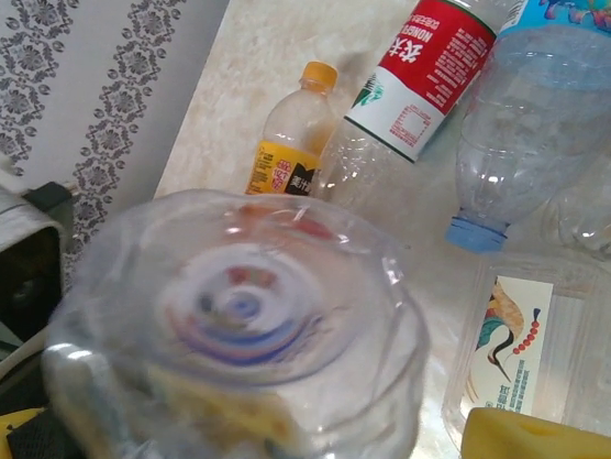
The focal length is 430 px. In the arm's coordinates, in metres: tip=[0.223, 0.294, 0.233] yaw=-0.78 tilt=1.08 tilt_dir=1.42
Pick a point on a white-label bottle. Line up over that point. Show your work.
White-label bottle: pixel (507, 339)
Where the gripper would land: (563, 421)
Gap right in the picture ≈ -0.001 m
Gap up in the picture ≈ 0.037 m
Picture right, in the arm's axes = (cos(yaw), sin(yaw)) = (cos(-0.78), sin(-0.78)) = (0.711, -0.703)
Picture up, in the arm's axes = (-sin(yaw), cos(yaw)) = (0.703, 0.711)
Move = gap right * picture right + gap up * picture up = -0.001 * (0.711, -0.703) + 0.037 * (0.703, 0.711) = (0.025, 0.027) m
Goal = tip + move = (0.223, 0.294) + (0.025, 0.027) = (0.248, 0.321) m
Distance to move = sqrt(0.025^2 + 0.027^2) = 0.037 m
Lined up to begin with (within 0.02 m)? 0.037 >= 0.02, so no
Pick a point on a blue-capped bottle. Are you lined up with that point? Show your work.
Blue-capped bottle: pixel (534, 130)
Where the gripper would land: (563, 421)
Gap right in the picture ≈ 0.030 m, after correcting for the viewing angle (in raw pixels, the point is left of the landing spot)
Gap up in the picture ≈ 0.147 m
Picture right, in the arm's axes = (cos(yaw), sin(yaw)) = (cos(-0.78), sin(-0.78)) = (0.711, -0.703)
Picture up, in the arm's axes = (-sin(yaw), cos(yaw)) = (0.703, 0.711)
Move = gap right * picture right + gap up * picture up = 0.030 * (0.711, -0.703) + 0.147 * (0.703, 0.711) = (0.125, 0.083) m
Goal = tip + move = (0.223, 0.294) + (0.125, 0.083) = (0.348, 0.377) m
Distance to move = sqrt(0.125^2 + 0.083^2) = 0.150 m
Lined up (within 0.02 m)? 0.150 >= 0.02, so no
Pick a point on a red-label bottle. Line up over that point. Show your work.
Red-label bottle: pixel (424, 75)
Where the gripper would land: (563, 421)
Gap right in the picture ≈ -0.017 m
Gap up in the picture ≈ 0.209 m
Picture right, in the arm's axes = (cos(yaw), sin(yaw)) = (cos(-0.78), sin(-0.78)) = (0.711, -0.703)
Picture up, in the arm's axes = (-sin(yaw), cos(yaw)) = (0.703, 0.711)
Move = gap right * picture right + gap up * picture up = -0.017 * (0.711, -0.703) + 0.209 * (0.703, 0.711) = (0.135, 0.161) m
Goal = tip + move = (0.223, 0.294) + (0.135, 0.161) = (0.358, 0.455) m
Distance to move = sqrt(0.135^2 + 0.161^2) = 0.210 m
Lined up to begin with (within 0.02 m)? 0.210 >= 0.02, so no
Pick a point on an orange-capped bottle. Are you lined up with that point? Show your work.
Orange-capped bottle: pixel (292, 135)
Where the gripper would land: (563, 421)
Gap right in the picture ≈ -0.137 m
Gap up in the picture ≈ 0.231 m
Picture right, in the arm's axes = (cos(yaw), sin(yaw)) = (cos(-0.78), sin(-0.78)) = (0.711, -0.703)
Picture up, in the arm's axes = (-sin(yaw), cos(yaw)) = (0.703, 0.711)
Move = gap right * picture right + gap up * picture up = -0.137 * (0.711, -0.703) + 0.231 * (0.703, 0.711) = (0.065, 0.261) m
Goal = tip + move = (0.223, 0.294) + (0.065, 0.261) = (0.288, 0.555) m
Distance to move = sqrt(0.065^2 + 0.261^2) = 0.269 m
Lined up (within 0.02 m)? 0.269 >= 0.02, so no
